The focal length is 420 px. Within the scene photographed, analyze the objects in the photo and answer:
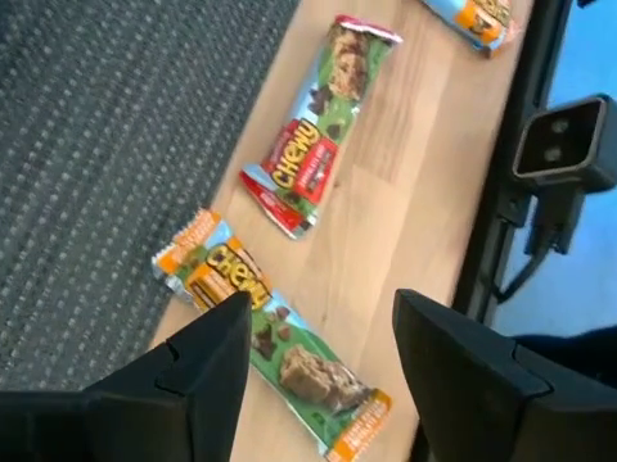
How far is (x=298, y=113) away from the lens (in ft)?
0.649

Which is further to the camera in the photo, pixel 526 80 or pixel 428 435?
pixel 526 80

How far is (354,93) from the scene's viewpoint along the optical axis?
0.692ft

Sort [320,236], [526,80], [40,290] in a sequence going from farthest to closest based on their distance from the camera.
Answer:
1. [526,80]
2. [320,236]
3. [40,290]

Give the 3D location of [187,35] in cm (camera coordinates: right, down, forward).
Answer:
(-5.9, -9.6, 19.8)

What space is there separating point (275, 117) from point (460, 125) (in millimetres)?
122

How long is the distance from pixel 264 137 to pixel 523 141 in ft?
0.527

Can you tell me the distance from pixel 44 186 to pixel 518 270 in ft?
0.858

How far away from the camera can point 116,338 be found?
17.3 centimetres

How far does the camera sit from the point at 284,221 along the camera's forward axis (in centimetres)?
20.6

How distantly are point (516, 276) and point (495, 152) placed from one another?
81 millimetres

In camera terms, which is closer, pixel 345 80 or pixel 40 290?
pixel 40 290

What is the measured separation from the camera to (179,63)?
0.641ft

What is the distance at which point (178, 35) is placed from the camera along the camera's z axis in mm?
196

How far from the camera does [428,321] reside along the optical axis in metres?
0.084

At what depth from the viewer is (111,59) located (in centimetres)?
18.2

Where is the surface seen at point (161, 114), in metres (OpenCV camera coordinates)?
(-0.069, -0.055, 0.190)

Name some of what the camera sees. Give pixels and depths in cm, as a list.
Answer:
- counter [409,193]: 24.5 cm
- orange-green Chewy bar [268,335]: 18.2 cm
